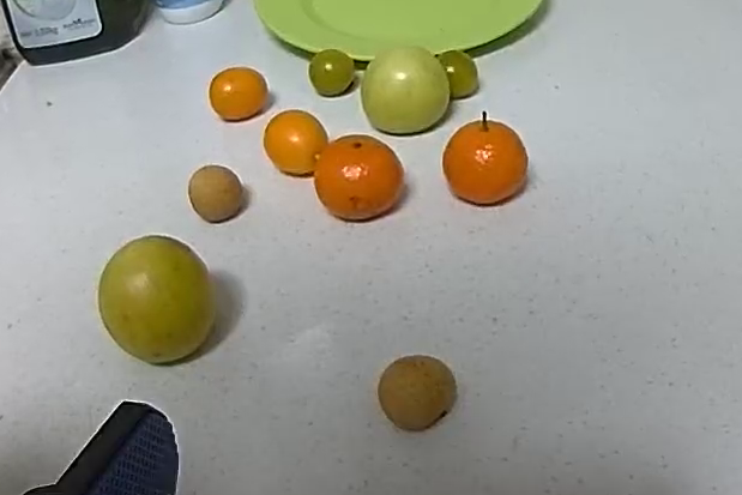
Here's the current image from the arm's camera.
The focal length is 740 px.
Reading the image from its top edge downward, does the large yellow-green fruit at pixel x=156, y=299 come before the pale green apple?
no

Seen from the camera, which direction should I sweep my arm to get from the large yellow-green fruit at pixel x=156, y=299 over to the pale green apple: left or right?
right

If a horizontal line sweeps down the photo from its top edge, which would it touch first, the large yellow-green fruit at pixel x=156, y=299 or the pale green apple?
the pale green apple

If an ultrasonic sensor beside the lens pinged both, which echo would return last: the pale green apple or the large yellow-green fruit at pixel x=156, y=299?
the pale green apple

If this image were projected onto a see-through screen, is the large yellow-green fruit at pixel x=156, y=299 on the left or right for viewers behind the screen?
right

